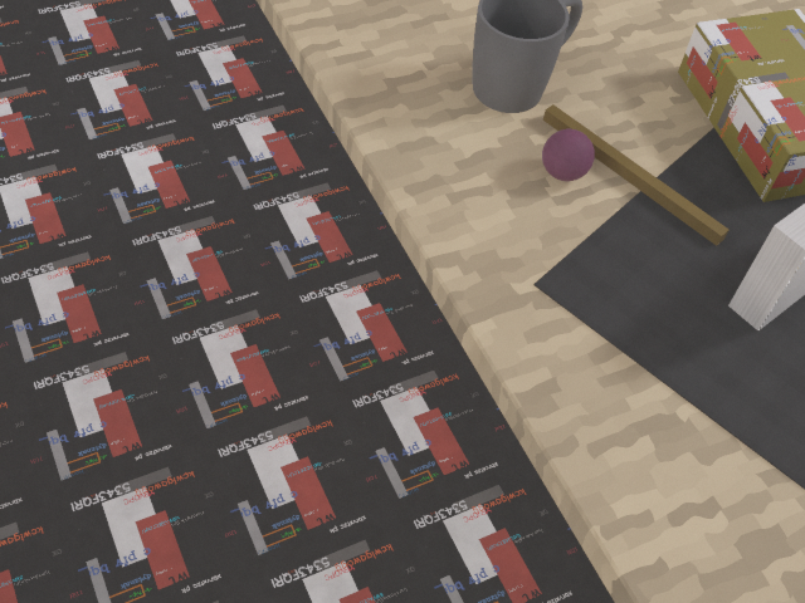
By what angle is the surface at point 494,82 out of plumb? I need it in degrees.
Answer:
6
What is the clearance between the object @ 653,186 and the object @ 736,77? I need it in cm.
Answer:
5.5
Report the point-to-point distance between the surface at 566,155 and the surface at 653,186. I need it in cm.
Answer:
7.4
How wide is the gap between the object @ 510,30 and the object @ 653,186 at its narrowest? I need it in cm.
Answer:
1.4
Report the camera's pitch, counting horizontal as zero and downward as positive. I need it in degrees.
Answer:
53
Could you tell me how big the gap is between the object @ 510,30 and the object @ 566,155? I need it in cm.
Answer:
4.9
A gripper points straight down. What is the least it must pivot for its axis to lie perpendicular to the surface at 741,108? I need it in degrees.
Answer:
90
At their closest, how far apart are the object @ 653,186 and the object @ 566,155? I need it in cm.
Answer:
1.3
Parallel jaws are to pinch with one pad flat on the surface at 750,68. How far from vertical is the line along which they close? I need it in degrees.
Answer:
0
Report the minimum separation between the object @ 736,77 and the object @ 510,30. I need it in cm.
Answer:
9.3
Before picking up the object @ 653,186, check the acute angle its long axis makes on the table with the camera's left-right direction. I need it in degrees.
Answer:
46
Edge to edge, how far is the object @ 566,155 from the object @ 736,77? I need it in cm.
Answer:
12.3
